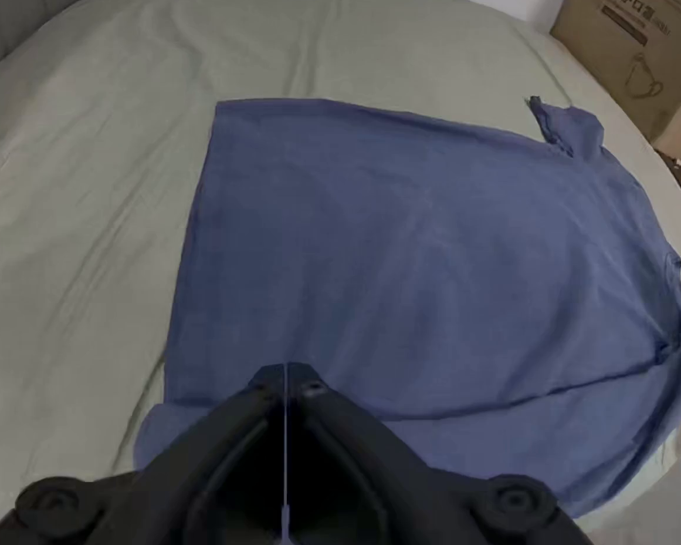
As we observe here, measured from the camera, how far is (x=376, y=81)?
0.366 m

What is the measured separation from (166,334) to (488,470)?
0.733 ft

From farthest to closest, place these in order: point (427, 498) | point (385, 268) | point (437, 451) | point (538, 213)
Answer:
point (538, 213)
point (385, 268)
point (437, 451)
point (427, 498)

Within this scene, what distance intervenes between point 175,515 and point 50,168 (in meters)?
0.325

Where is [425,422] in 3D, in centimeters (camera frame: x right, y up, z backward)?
(5.5, -9.3, -19.4)

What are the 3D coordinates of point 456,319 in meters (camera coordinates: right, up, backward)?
(0.084, -0.035, -0.234)

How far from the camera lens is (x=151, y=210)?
8.79 inches

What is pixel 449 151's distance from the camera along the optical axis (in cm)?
32.1

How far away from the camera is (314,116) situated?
30.5 cm

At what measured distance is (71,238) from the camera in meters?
0.196

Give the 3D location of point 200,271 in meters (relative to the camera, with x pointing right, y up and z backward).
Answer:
(-0.093, 0.000, -0.211)

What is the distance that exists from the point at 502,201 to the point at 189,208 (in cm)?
28.7

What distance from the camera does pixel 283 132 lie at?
28.8 cm

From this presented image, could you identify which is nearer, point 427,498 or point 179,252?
point 427,498

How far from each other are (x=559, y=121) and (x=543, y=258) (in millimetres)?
301

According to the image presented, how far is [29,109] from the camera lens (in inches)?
9.58

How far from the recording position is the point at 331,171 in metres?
0.275

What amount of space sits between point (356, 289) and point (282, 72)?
27.8cm

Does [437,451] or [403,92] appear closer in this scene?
[437,451]

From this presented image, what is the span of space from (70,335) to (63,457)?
3.22 inches

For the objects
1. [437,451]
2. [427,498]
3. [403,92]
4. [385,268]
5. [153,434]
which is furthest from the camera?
[403,92]

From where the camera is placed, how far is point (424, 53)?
0.443m

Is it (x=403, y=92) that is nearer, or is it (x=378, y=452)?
(x=378, y=452)
